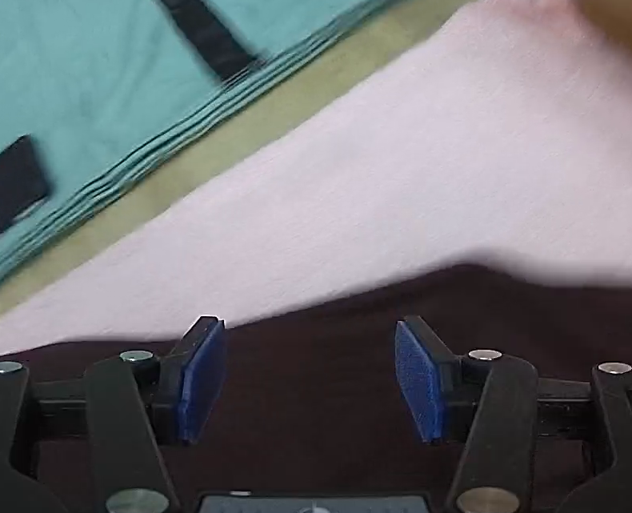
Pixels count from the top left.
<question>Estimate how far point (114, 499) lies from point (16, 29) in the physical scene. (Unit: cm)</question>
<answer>I'd say 55.3cm.</answer>
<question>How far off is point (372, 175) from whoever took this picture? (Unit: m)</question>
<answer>It's 0.285m away.</answer>
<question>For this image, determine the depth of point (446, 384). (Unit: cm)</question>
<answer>Looks like 10.4cm.</answer>
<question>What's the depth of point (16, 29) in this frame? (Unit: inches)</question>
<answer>About 19.1in from the camera.</answer>
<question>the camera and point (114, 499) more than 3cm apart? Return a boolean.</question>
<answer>true</answer>
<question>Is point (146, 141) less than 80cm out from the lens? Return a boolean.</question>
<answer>true</answer>
